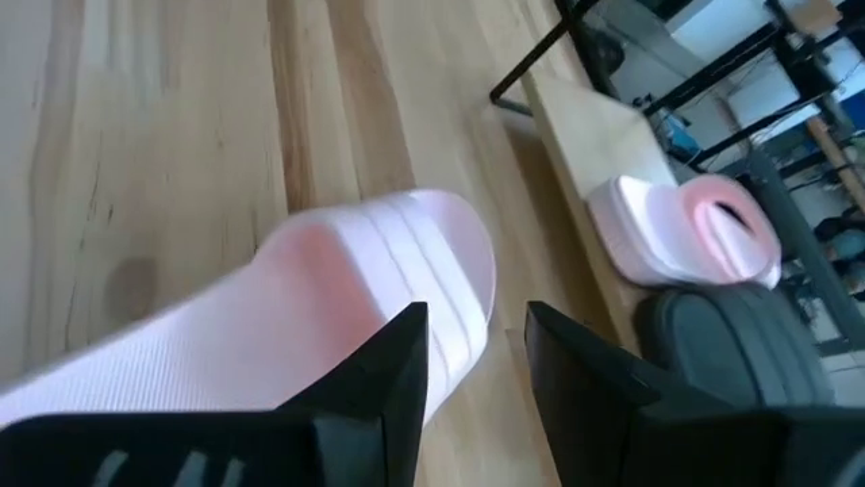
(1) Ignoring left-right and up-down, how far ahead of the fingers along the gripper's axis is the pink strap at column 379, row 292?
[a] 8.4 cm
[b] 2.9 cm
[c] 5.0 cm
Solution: c
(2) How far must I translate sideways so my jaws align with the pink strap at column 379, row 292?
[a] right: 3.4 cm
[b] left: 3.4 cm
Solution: b
